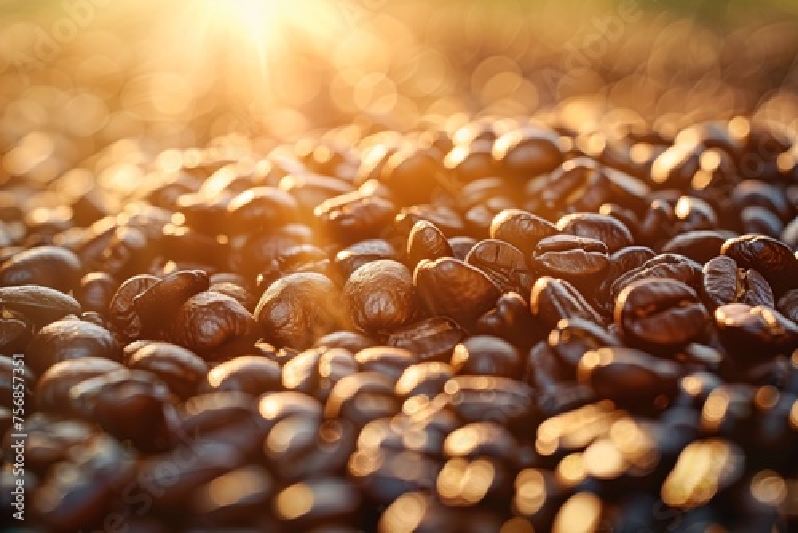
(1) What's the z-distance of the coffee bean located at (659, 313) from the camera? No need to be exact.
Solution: 13cm
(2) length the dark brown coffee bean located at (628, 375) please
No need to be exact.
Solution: 1cm
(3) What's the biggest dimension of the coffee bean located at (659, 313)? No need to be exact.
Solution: 1cm
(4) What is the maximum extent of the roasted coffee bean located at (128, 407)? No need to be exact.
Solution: 1cm
